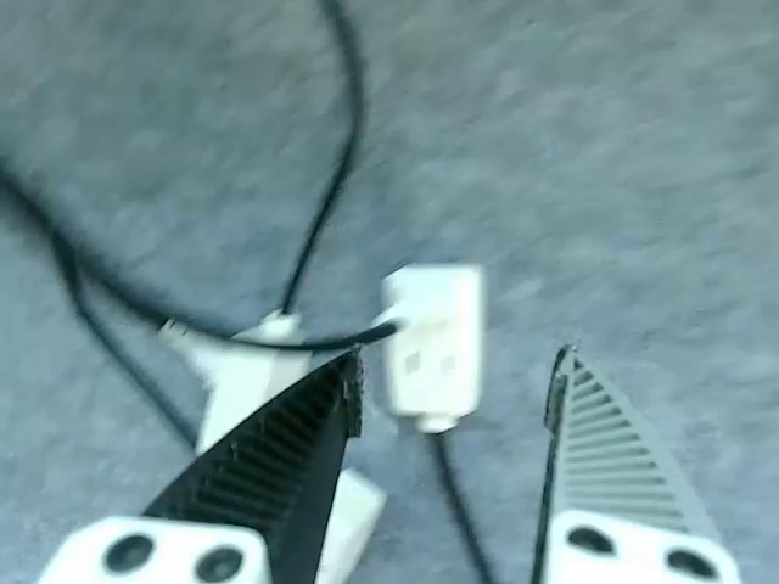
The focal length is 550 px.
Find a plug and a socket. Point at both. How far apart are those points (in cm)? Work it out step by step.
Plug: at (236, 371), depth ≈ 20.0 cm
Socket: at (433, 347), depth ≈ 19.9 cm
Gap in the image plane ≈ 7.2 cm
Depth gap = 20.0 − 19.9 = 0.1 cm
Straight-line distance = √(gap in the image plane² + depth gap²) = √(7.2² + 0.1²) = 7.2 cm
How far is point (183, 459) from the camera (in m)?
0.253
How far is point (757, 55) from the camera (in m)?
0.175
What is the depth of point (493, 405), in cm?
21.0
